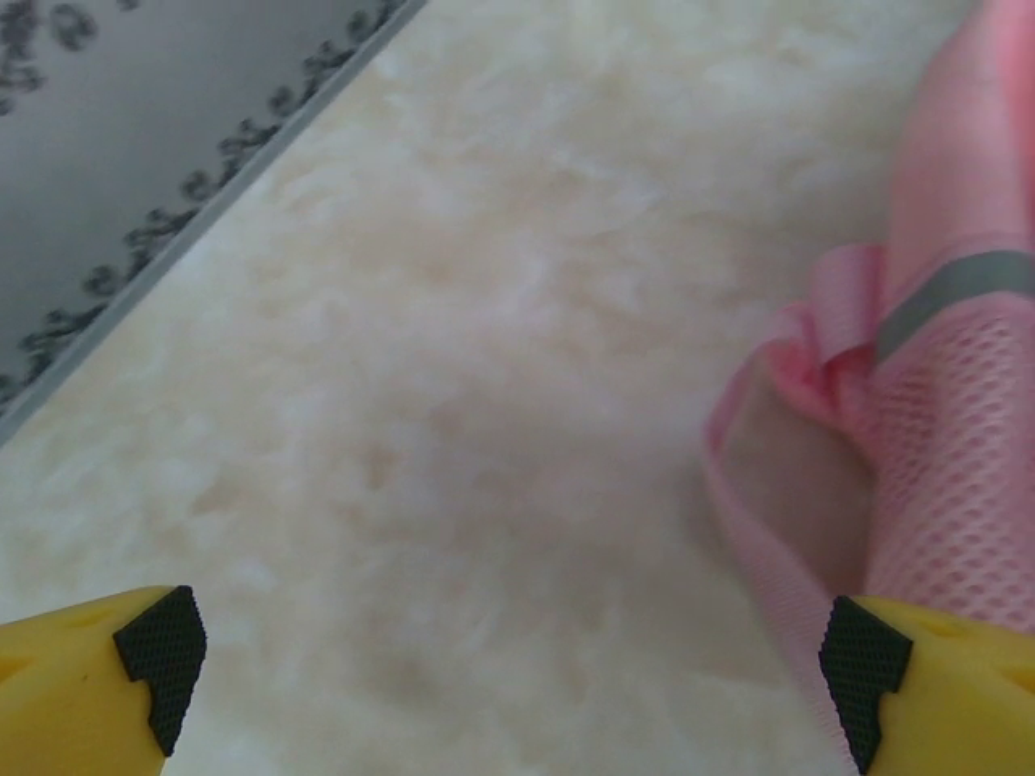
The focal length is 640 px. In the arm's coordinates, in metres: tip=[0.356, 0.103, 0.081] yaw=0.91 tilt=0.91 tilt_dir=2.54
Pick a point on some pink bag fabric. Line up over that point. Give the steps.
Pink bag fabric: pixel (870, 440)
Where the gripper would land: (532, 655)
Offset right in the image ≈ 0.084 m
Offset up in the image ≈ 0.047 m
Image right, in the arm's axes = (cos(yaw), sin(yaw)) = (cos(0.91), sin(0.91)) = (0.614, 0.790)
Image up, in the arm's axes = (-sin(yaw), cos(yaw)) = (-0.790, 0.614)
Move = offset right × image right + offset up × image up = 0.084 × (0.614, 0.790) + 0.047 × (-0.790, 0.614) = (0.014, 0.095) m
New position = tip + move = (0.356, 0.103) + (0.014, 0.095) = (0.370, 0.198) m
Length of the move = √(0.014² + 0.095²) = 0.096 m
Lined up to begin with (within 0.02 m)? 0.096 ≥ 0.02, so no
